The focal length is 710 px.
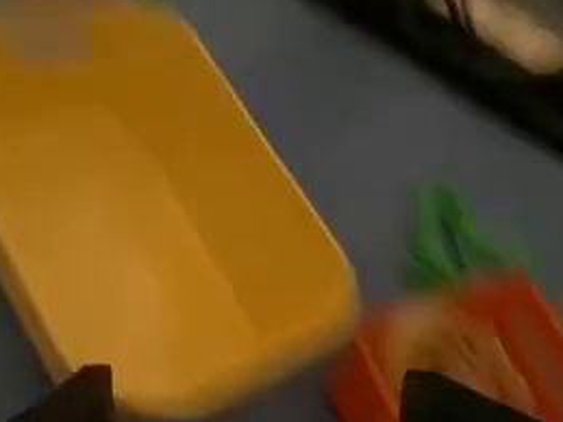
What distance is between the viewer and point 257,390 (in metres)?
0.380

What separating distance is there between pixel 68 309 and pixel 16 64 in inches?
5.09

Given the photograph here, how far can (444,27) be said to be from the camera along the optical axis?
0.661 metres

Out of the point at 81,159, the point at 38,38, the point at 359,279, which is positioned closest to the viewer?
the point at 38,38

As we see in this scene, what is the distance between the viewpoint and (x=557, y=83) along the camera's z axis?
67.9 cm

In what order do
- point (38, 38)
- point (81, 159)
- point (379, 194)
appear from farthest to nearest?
point (379, 194)
point (81, 159)
point (38, 38)

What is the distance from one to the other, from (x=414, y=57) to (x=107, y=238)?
1.171 feet

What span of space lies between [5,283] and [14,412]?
0.061m

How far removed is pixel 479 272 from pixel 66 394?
0.466 meters

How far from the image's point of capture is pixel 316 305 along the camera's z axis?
1.176 ft

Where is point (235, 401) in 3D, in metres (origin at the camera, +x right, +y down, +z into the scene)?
(-0.025, 0.102, 0.370)

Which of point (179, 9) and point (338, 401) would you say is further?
point (179, 9)

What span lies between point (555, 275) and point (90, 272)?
1.210 ft

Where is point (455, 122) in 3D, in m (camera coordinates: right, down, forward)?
(0.143, -0.072, 0.618)

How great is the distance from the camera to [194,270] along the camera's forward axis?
40.1 cm

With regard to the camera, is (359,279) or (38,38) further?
(359,279)

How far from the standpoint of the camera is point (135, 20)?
1.252ft

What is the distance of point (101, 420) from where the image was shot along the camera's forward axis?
3.36 inches

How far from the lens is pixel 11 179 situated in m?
0.377

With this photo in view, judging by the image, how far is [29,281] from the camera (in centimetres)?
30.0

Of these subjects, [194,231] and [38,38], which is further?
[194,231]

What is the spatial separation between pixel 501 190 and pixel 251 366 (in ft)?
1.194

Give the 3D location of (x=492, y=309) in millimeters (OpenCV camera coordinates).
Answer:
(126, 61, 438)
